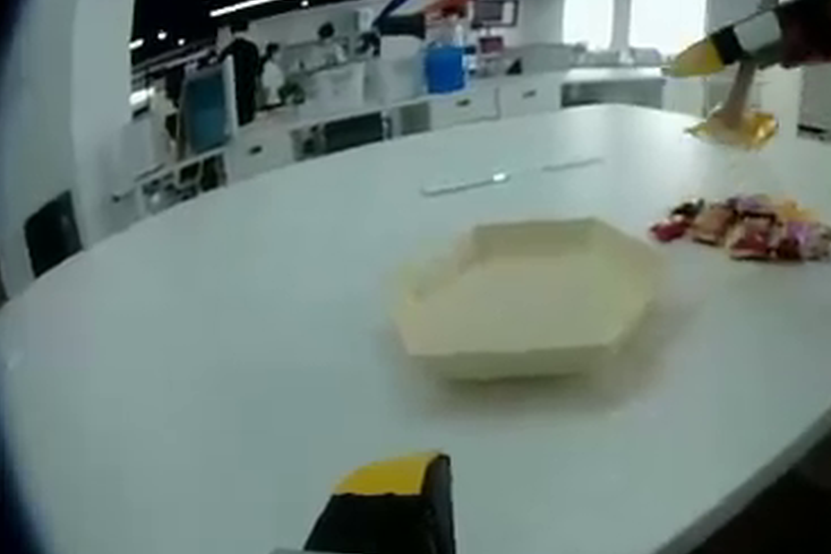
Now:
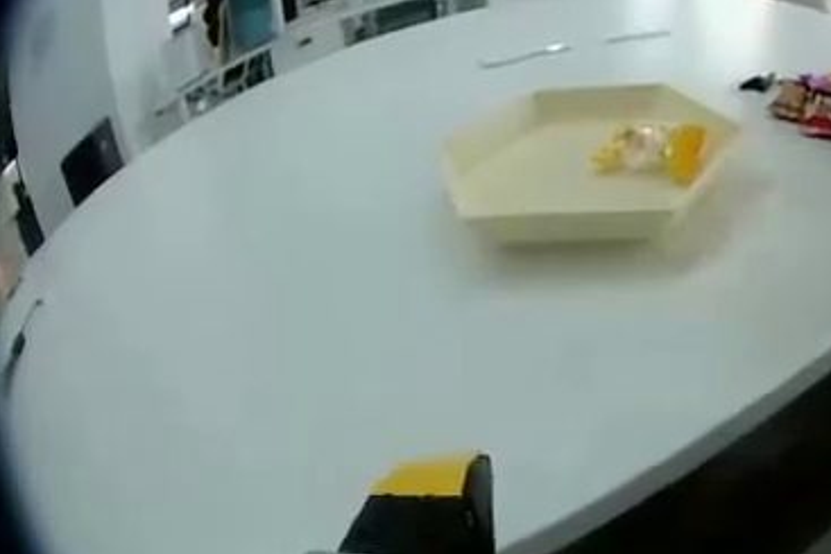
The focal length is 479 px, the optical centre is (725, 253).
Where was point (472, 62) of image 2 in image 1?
[415, 190]
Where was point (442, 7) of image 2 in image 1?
[388, 127]
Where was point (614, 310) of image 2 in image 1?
[558, 442]
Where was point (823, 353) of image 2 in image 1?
[767, 463]
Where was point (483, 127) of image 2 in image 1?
[427, 262]
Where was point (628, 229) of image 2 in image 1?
[566, 365]
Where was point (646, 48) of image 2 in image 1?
[581, 177]
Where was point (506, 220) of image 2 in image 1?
[452, 357]
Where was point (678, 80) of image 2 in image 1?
[610, 212]
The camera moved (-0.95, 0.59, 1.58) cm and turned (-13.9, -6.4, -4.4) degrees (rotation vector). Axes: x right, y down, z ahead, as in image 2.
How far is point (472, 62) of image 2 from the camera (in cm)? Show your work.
Match in image 1: (415, 190)
Lens distortion: too large to triangulate
Depth by eye ≈ 57.3 cm
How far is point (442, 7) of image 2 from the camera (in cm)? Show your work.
Match in image 1: (388, 127)
Lens distortion: too large to triangulate
Depth by eye ≈ 254.5 cm
